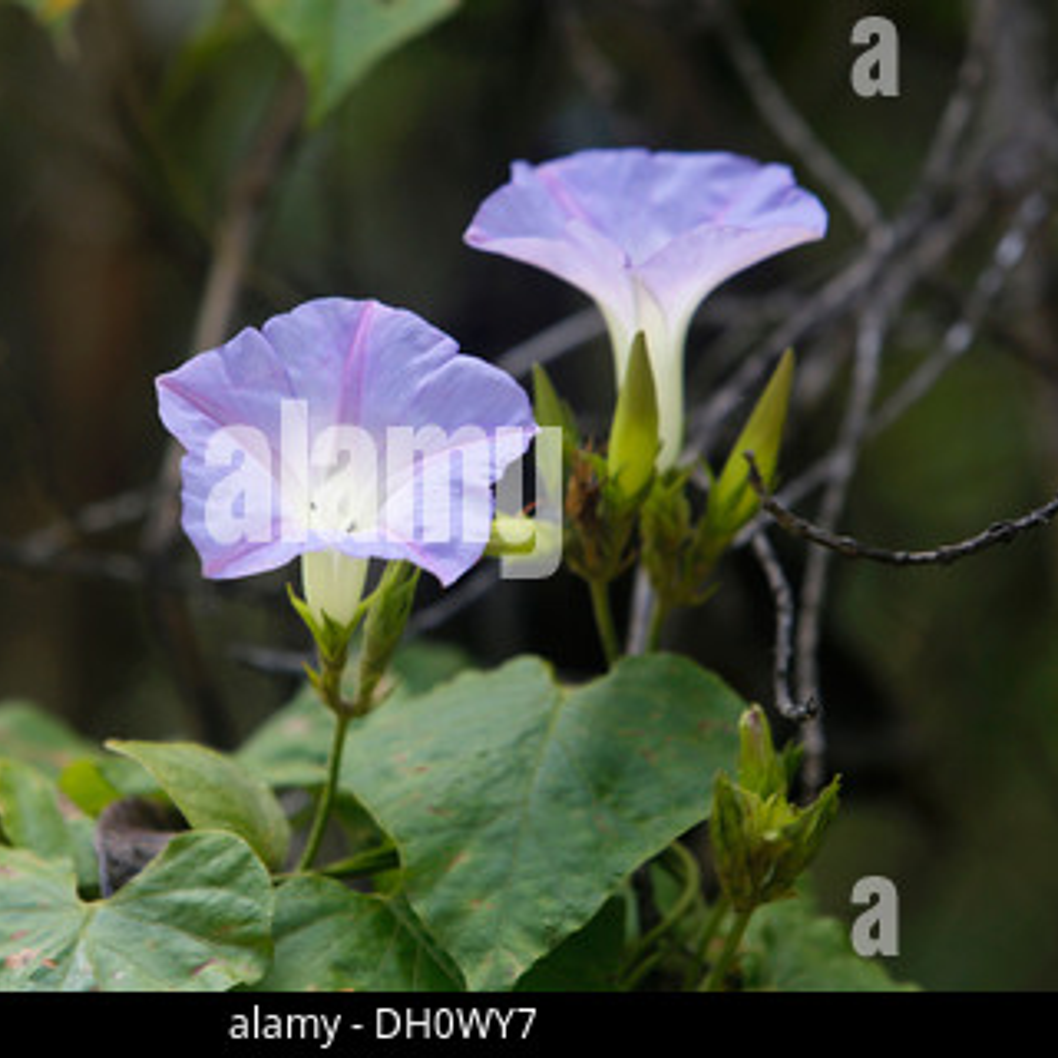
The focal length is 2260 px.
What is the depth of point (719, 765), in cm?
38.7
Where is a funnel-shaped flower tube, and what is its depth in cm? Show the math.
Pixel: (342, 447)
Edges: (183, 457), (530, 441)
Apparent size = √((530 − 183)² + (457 − 441)²) = 347 px
True size ≈ 5.6 cm
Depth = focal length × true size ÷ apparent size = 2260 × 5.6 ÷ 347 = 36.5 cm
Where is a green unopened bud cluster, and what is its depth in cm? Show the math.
Pixel: (765, 821)
Edges: (762, 712), (762, 904)
Apparent size = 904 − 712 = 192 px
True size ≈ 3.1 cm
Depth = focal length × true size ÷ apparent size = 2260 × 3.1 ÷ 192 = 36.5 cm
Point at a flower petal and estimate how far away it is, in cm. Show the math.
Pixel: (646, 223)
Edges: (467, 229), (824, 219)
Apparent size = √((824 − 467)² + (229 − 219)²) = 357 px
True size ≈ 6.5 cm
Depth = focal length × true size ÷ apparent size = 2260 × 6.5 ÷ 357 = 41.1 cm
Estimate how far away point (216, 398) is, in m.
0.36
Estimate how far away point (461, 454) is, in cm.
36.0
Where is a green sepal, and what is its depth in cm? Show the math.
Pixel: (765, 454)
Edges: (715, 537), (791, 352)
Apparent size = √((791 − 715)² + (537 − 352)²) = 200 px
True size ≈ 3.5 cm
Depth = focal length × true size ÷ apparent size = 2260 × 3.5 ÷ 200 = 39.5 cm
